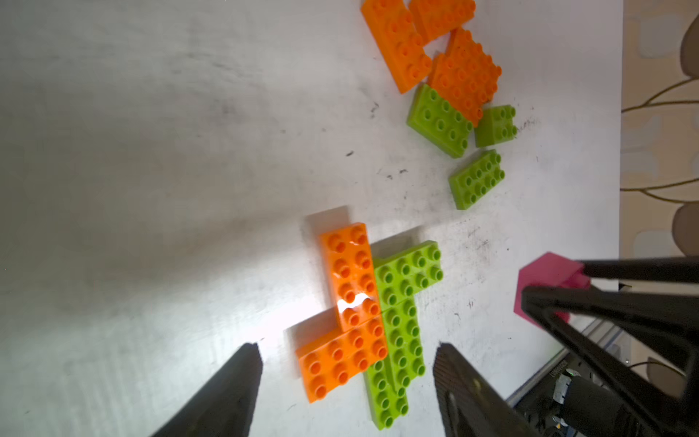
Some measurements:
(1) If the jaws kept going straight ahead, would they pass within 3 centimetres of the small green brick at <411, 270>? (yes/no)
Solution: No.
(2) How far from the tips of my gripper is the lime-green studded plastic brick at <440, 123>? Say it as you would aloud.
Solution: Eighteen centimetres.
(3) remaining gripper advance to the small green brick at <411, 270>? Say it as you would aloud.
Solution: Eight centimetres.
